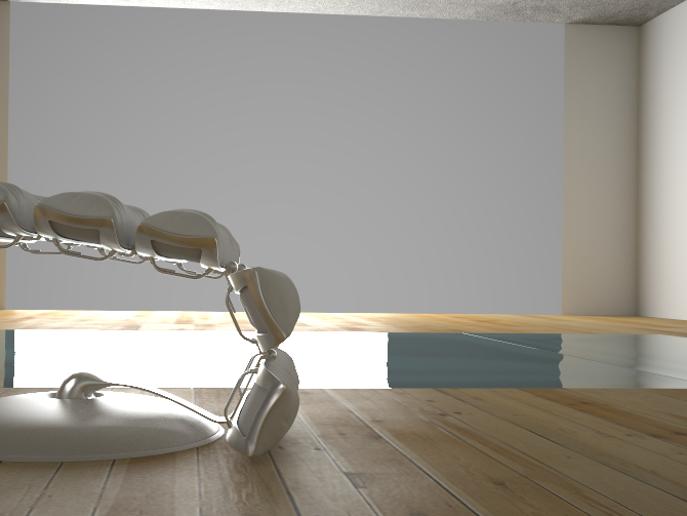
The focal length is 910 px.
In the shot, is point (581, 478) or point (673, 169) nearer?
point (581, 478)

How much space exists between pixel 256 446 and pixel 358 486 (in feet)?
0.63

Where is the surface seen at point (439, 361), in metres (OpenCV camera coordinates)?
(0.33, 0.36, 3.18)

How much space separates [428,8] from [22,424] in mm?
6466

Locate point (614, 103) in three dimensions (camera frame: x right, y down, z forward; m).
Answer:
(2.28, -1.31, 7.88)

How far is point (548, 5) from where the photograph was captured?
24.0 feet

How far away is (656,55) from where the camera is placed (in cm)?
762

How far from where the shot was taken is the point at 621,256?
310 inches

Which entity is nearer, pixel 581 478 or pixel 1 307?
pixel 581 478

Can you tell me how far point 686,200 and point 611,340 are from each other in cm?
303

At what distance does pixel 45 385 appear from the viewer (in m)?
2.28

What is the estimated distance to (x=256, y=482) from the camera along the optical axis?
1.25 metres

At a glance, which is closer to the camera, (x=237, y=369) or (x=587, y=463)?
(x=587, y=463)

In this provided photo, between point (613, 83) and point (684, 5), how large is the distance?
87cm

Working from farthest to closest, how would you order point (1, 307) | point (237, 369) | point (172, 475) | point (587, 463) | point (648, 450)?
1. point (1, 307)
2. point (237, 369)
3. point (648, 450)
4. point (587, 463)
5. point (172, 475)

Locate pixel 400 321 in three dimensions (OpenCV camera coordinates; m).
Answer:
(0.38, 0.43, 6.12)

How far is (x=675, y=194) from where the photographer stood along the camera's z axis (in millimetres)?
7301

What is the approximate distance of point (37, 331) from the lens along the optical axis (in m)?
4.39

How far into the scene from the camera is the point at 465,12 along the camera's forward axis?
295 inches

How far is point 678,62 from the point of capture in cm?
730

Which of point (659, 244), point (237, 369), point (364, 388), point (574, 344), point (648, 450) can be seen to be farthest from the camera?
point (659, 244)

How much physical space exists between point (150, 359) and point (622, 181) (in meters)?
5.77

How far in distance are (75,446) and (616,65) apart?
731 centimetres
